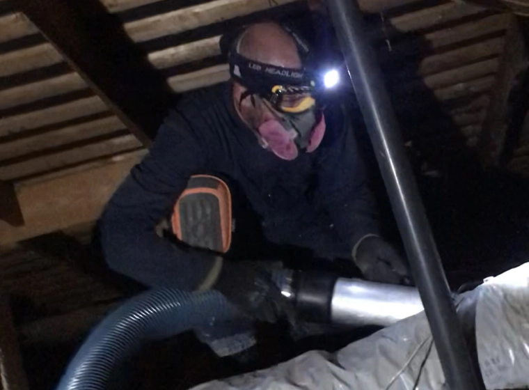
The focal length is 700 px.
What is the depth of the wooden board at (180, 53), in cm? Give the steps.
Edge pixels: (149, 61), (219, 44)
Physical size ≈ 18.9 cm
Apparent size = √((219 - 149)² + (61 - 44)²) = 72 px
Depth = focal length × physical size / apparent size = 700 × 18.9 / 72 = 183.7 cm
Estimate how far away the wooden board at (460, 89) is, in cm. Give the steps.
Edge pixels: (435, 96), (494, 80)
Physical size ≈ 21.1 cm
Apparent size = √((494 - 435)² + (96 - 80)²) = 61 px
Depth = focal length × physical size / apparent size = 700 × 21.1 / 61 = 242.1 cm
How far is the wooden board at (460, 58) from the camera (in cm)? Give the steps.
Edge pixels: (419, 68), (503, 44)
Physical size ≈ 27.5 cm
Apparent size = √((503 - 419)² + (68 - 44)²) = 87 px
Depth = focal length × physical size / apparent size = 700 × 27.5 / 87 = 221.3 cm
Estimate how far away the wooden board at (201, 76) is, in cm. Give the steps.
Edge pixels: (169, 86), (228, 71)
Physical size ≈ 17.3 cm
Apparent size = √((228 - 169)² + (86 - 71)²) = 61 px
Depth = focal length × physical size / apparent size = 700 × 17.3 / 61 = 198.5 cm
